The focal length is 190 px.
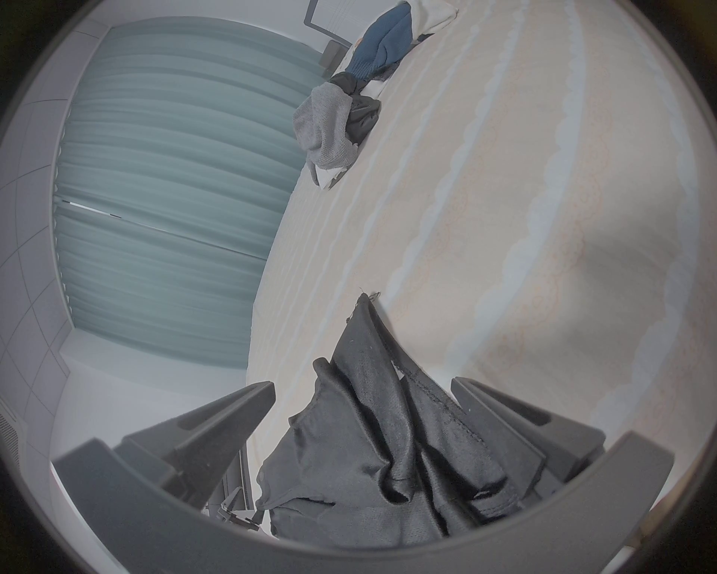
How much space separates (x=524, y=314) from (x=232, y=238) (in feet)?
5.76

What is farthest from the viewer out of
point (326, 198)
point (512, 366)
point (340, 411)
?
point (326, 198)

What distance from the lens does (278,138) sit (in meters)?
1.11

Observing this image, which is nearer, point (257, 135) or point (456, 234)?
point (456, 234)

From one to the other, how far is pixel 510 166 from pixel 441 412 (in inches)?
6.07

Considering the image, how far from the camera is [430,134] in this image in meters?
0.15

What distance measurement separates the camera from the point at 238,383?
2.01m

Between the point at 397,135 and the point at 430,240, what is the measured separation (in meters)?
0.17

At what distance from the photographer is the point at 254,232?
142.4 centimetres

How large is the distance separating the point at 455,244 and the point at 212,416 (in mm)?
151

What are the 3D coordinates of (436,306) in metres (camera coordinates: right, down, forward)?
(0.051, 0.012, 0.120)

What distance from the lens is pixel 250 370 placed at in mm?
827

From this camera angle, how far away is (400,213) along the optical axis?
0.17 m

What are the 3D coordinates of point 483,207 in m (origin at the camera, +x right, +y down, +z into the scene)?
(0.078, -0.050, 0.103)

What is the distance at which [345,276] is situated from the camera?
0.752 feet

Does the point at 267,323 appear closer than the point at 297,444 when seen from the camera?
No

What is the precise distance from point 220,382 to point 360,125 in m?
2.72

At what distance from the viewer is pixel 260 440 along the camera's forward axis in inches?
17.74

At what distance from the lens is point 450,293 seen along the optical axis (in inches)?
4.47

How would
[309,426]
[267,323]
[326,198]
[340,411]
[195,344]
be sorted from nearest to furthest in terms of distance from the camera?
[340,411], [309,426], [326,198], [267,323], [195,344]

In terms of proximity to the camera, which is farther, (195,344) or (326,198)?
(195,344)

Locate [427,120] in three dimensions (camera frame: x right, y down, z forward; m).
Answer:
(0.075, -0.180, 0.162)
